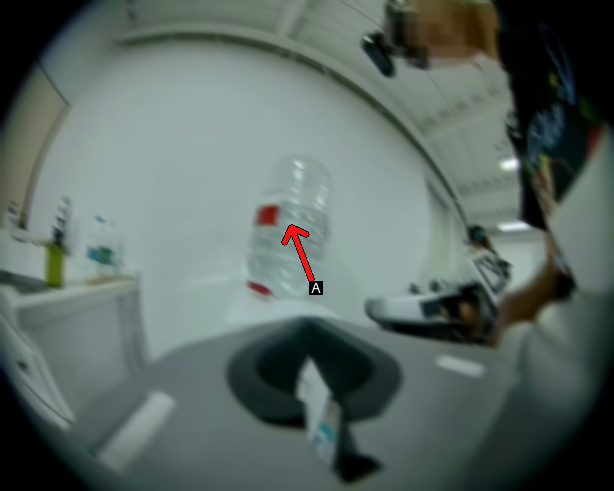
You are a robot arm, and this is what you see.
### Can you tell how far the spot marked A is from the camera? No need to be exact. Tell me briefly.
383 mm, roughly.

